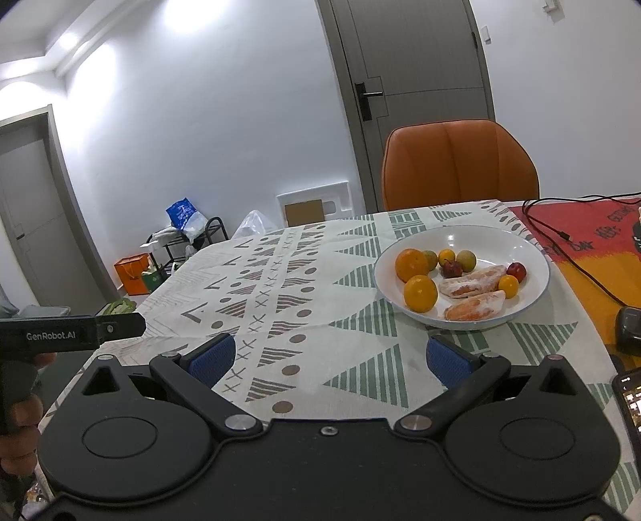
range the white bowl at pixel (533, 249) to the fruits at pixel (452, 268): 107 millimeters
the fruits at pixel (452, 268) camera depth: 333 millimeters
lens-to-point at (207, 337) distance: 360 millimeters
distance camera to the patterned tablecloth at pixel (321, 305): 369 millimeters
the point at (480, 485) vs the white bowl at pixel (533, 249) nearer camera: the point at (480, 485)
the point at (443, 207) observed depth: 564 millimeters
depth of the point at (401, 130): 775 millimeters
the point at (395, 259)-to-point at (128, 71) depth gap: 1130 millimeters
